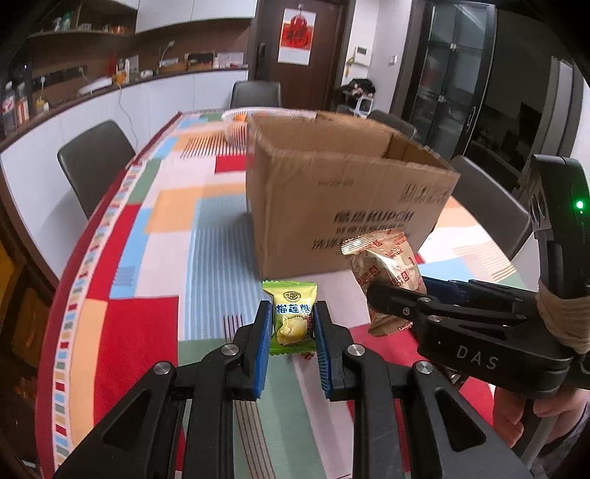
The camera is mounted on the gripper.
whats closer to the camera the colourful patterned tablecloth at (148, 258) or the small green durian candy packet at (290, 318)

small green durian candy packet

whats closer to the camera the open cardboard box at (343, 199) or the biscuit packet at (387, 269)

biscuit packet

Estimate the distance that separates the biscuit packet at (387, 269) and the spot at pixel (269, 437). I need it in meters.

0.167

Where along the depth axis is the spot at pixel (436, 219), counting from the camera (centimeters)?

25.3

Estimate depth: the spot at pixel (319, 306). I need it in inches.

4.5

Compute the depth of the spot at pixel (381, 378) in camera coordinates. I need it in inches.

2.4

